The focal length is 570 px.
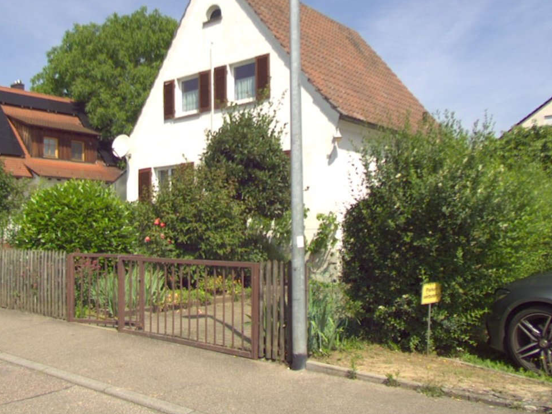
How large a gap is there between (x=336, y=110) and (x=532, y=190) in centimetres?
836

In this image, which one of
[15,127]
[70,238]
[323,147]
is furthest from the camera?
[15,127]

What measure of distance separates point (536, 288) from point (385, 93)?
48.9 ft

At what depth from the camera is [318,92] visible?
584 inches

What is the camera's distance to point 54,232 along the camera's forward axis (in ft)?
30.6

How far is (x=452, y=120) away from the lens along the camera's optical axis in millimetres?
6271

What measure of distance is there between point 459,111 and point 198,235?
5.75 metres

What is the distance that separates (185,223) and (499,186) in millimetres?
6204

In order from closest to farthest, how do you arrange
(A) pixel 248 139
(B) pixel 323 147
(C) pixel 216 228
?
(C) pixel 216 228 < (A) pixel 248 139 < (B) pixel 323 147

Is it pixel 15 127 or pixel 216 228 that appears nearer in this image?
pixel 216 228

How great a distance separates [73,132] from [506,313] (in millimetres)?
28347

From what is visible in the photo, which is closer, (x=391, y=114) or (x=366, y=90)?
(x=391, y=114)

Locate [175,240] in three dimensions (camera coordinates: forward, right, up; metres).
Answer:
(10.74, -1.93, -0.62)

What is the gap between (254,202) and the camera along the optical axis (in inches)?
468

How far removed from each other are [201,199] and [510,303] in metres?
6.00

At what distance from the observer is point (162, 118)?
18125 mm

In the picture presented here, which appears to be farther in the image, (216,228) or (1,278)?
(216,228)

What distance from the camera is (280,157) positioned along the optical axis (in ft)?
40.3

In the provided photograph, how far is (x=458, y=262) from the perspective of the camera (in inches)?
239

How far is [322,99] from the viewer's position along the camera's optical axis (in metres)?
14.8

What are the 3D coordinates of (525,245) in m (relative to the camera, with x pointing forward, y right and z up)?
(6.59, 2.61, -0.41)

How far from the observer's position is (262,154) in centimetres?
1209

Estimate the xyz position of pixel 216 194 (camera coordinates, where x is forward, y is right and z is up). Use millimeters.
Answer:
(10949, -1166, 230)
